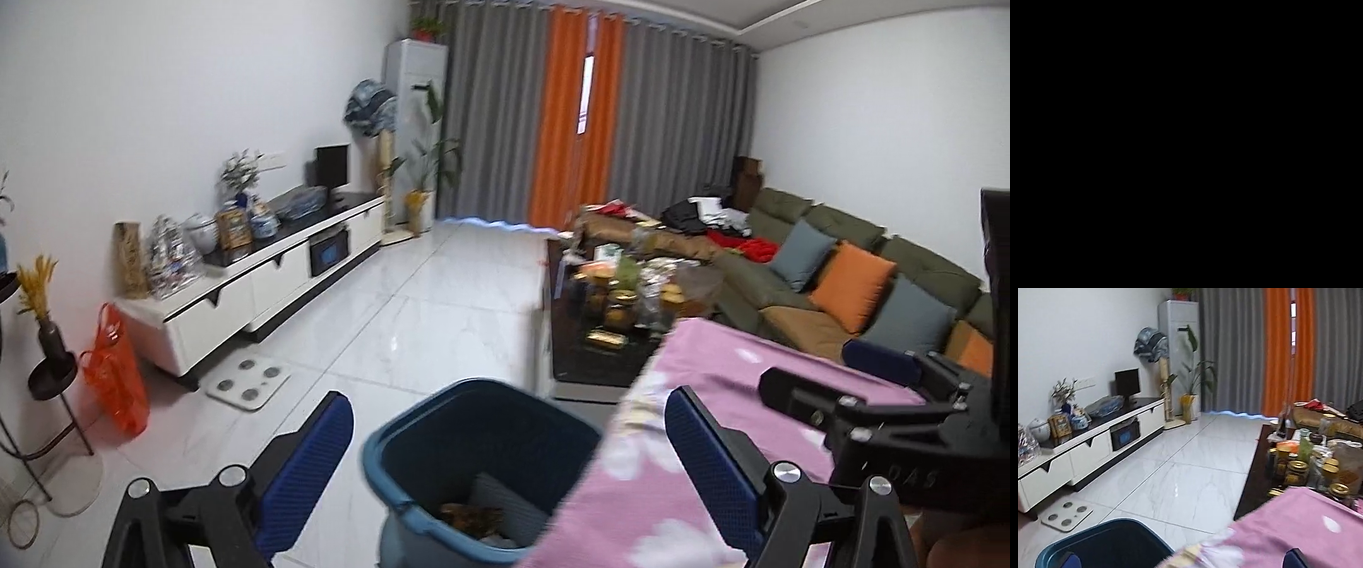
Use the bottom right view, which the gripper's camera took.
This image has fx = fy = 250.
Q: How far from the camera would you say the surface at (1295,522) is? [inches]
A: 12.3 inches from the camera.
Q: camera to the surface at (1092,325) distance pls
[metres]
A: 2.214 metres from the camera.
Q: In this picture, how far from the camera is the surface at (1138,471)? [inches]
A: Around 80.7 inches.
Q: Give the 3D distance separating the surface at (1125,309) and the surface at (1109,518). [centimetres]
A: roughly 237.5 centimetres
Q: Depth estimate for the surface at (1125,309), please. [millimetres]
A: I'd estimate 2672 millimetres.
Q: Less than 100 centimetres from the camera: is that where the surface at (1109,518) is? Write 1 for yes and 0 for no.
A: 0
